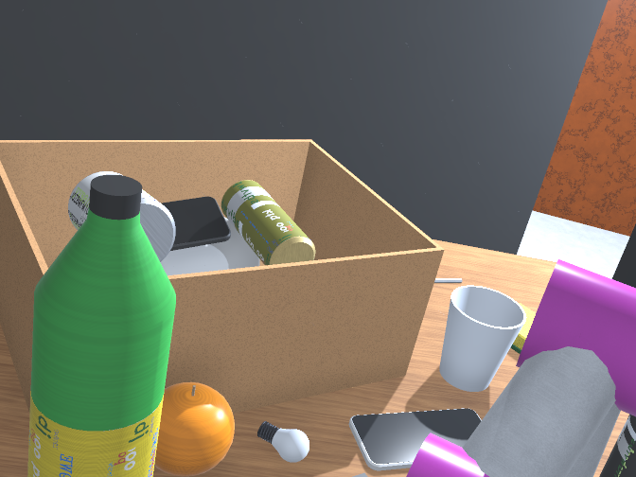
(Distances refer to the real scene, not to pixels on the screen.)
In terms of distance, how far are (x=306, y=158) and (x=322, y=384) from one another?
341 millimetres

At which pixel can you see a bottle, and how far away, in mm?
(100, 344), 467 mm

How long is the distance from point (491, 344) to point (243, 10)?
783 mm

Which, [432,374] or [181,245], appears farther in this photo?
[432,374]

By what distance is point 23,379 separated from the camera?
73.3 cm

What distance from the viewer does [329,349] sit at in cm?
79.3

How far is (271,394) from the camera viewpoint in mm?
782

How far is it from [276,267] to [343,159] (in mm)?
777

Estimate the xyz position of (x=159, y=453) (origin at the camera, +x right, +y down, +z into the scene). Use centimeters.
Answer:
(-13.4, 18.2, 64.8)

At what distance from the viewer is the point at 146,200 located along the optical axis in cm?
71.6

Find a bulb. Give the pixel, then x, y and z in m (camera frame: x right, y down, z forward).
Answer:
(286, 441), at (-0.029, 0.190, 0.709)

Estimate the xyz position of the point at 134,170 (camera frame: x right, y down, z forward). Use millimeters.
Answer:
(-218, -81, 914)

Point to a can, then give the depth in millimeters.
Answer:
[265, 225], 790 millimeters

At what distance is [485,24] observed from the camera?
1.332 metres

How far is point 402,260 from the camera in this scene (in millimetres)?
780

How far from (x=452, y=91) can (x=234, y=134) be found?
41.6 centimetres

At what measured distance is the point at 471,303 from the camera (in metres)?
0.902

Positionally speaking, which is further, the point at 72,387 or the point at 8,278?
the point at 8,278

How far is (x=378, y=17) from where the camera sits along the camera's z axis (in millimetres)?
1330

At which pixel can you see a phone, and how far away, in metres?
(408, 433), 0.778 metres

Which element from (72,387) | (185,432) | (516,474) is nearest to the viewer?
(516,474)
